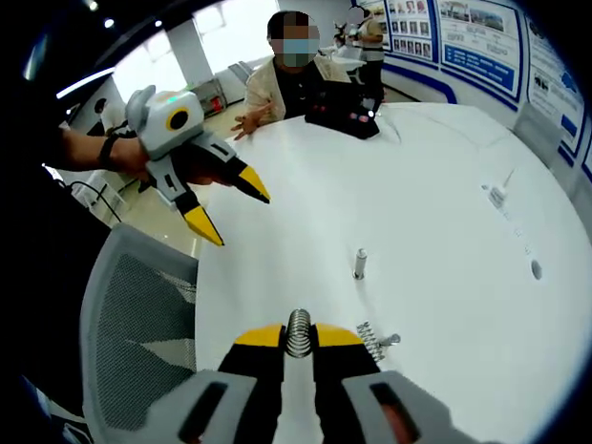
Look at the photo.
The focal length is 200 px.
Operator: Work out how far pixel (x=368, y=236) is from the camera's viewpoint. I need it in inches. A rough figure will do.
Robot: Around 11 in
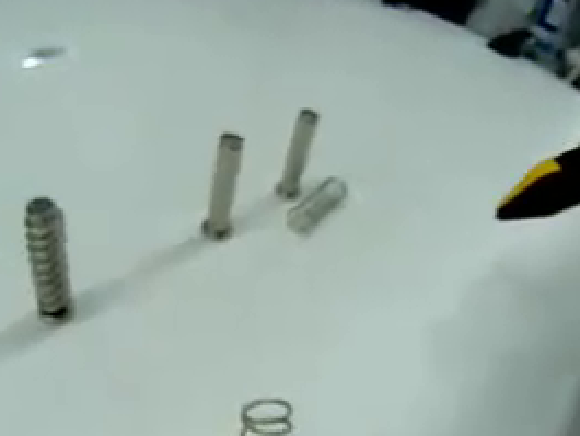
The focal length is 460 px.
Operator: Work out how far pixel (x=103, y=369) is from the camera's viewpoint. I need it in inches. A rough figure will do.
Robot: Around 7 in
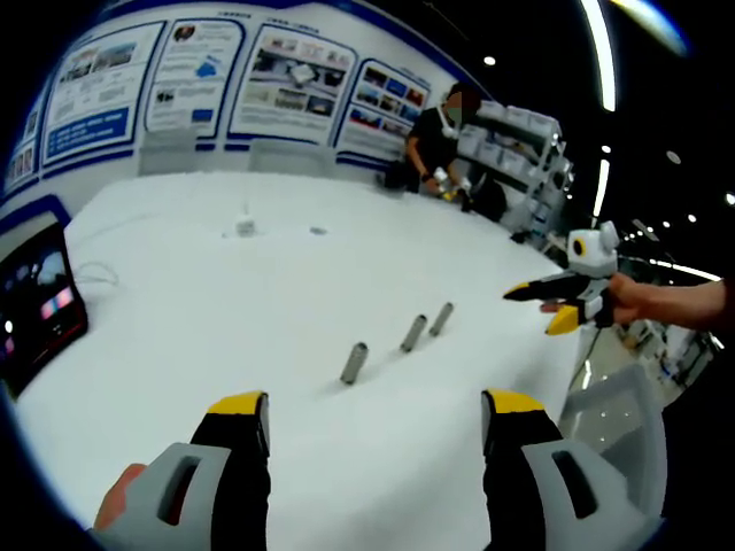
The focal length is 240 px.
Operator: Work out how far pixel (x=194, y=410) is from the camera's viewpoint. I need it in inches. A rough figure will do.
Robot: Around 6 in
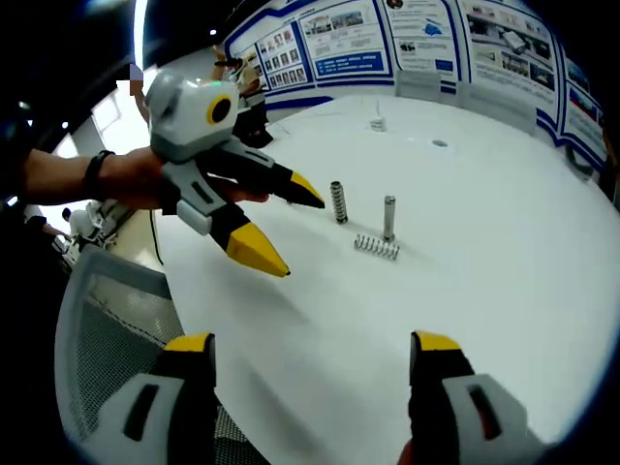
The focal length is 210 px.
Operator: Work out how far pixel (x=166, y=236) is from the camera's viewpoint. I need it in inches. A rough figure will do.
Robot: Around 14 in
